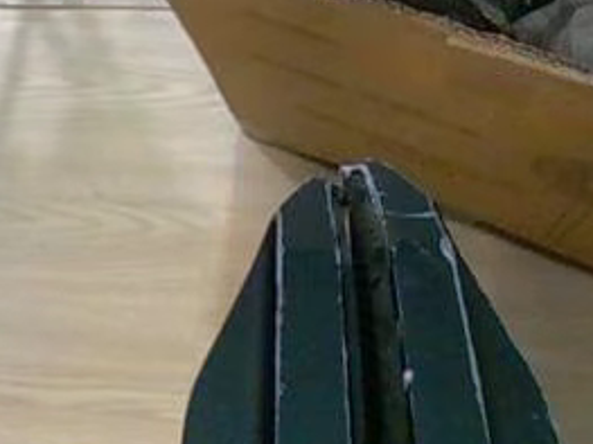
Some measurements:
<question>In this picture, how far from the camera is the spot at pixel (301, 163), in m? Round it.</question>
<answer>0.77</answer>
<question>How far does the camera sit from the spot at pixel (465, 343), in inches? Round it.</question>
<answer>3</answer>
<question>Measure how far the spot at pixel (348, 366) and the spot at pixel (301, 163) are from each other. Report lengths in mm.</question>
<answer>702</answer>
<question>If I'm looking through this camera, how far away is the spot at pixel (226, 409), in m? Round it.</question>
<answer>0.07</answer>
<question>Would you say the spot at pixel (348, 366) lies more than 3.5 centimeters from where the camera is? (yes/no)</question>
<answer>yes</answer>
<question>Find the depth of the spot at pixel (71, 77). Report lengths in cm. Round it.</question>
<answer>82</answer>
